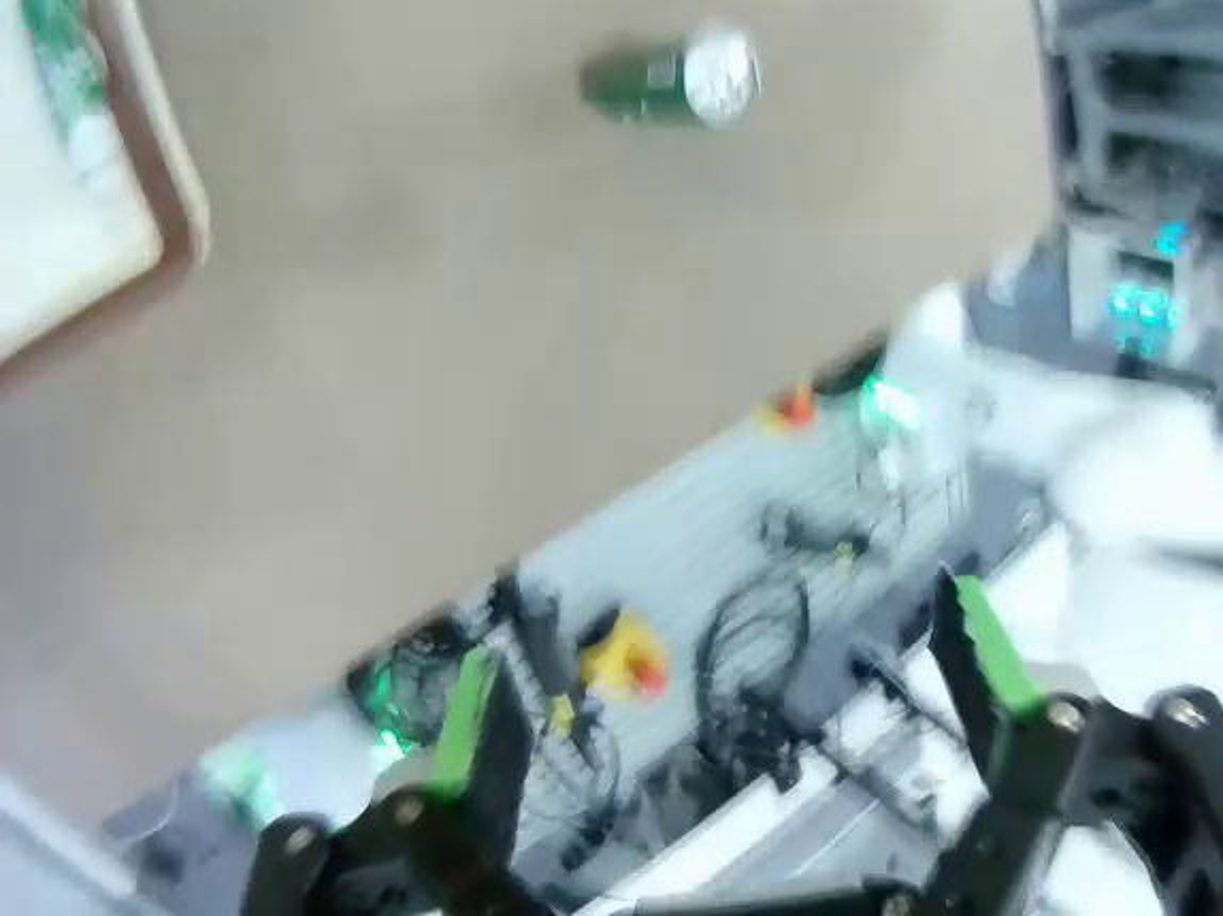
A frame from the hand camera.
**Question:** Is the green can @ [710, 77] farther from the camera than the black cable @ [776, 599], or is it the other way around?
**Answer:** The black cable is farther.

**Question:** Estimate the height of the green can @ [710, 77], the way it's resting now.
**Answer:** It stands 0.131 meters high.

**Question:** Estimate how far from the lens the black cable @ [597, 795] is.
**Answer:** 0.939 meters from the camera.

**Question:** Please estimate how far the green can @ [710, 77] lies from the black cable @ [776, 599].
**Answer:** It comes to 0.755 meters.

